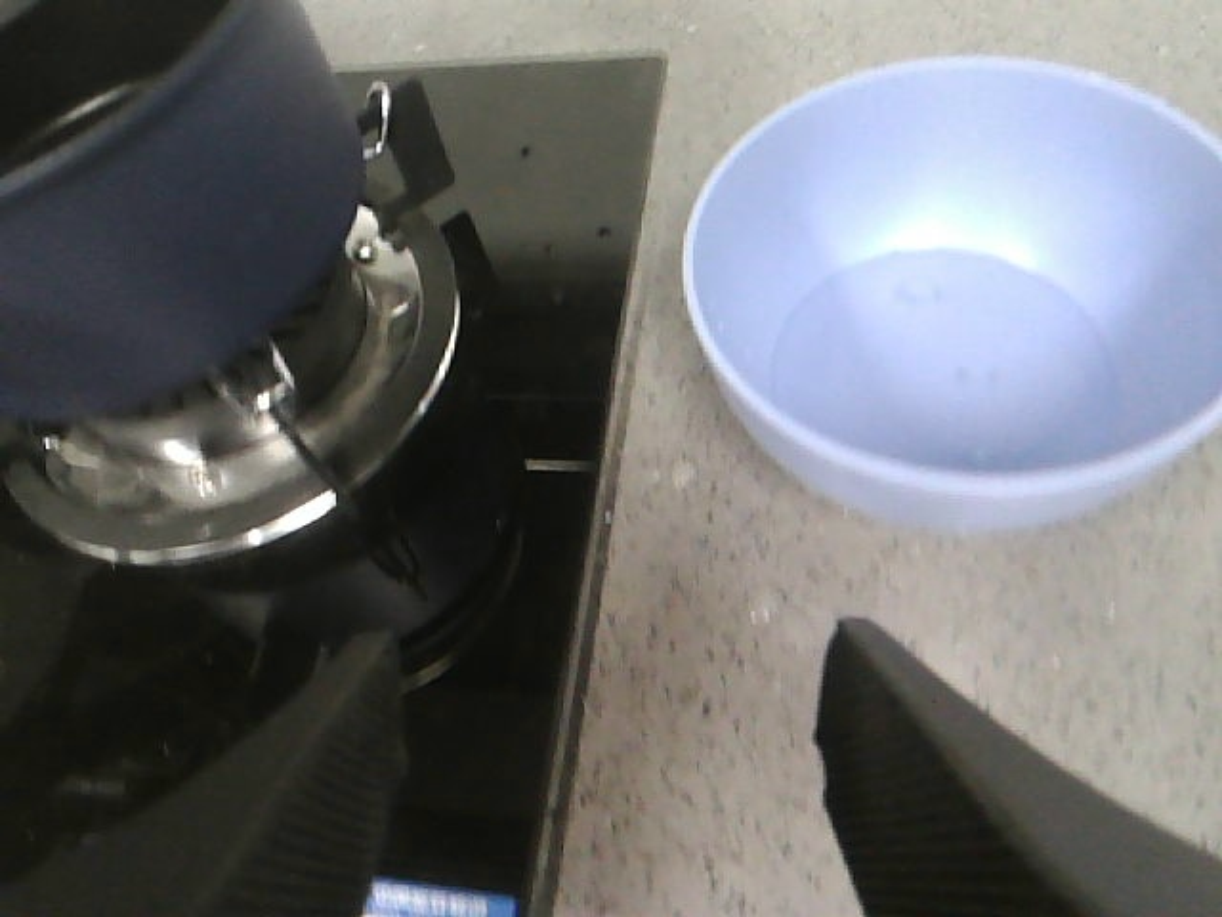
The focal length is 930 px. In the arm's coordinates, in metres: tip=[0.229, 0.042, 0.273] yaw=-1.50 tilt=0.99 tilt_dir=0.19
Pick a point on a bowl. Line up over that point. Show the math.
Bowl: pixel (951, 266)
Going straight down, the gripper lands at: (736, 902)
Error right in the image ≈ 0.095 m
Error up in the image ≈ 0.191 m
Image right, in the arm's axes = (cos(yaw), sin(yaw)) = (cos(-1.50), sin(-1.50)) = (0.071, -0.997)
Image up, in the arm's axes = (-sin(yaw), cos(yaw)) = (0.997, 0.071)
Move = error right * image right + error up * image up = 0.095 * (0.071, -0.997) + 0.191 * (0.997, 0.071) = (0.197, -0.081) m
Goal = tip + move = (0.229, 0.042) + (0.197, -0.081) = (0.426, -0.039) m
Distance to move = sqrt(0.197^2 + (-0.081)^2) = 0.213 m
Lined up before moving (within 0.02 m)? 0.213 >= 0.02, so no
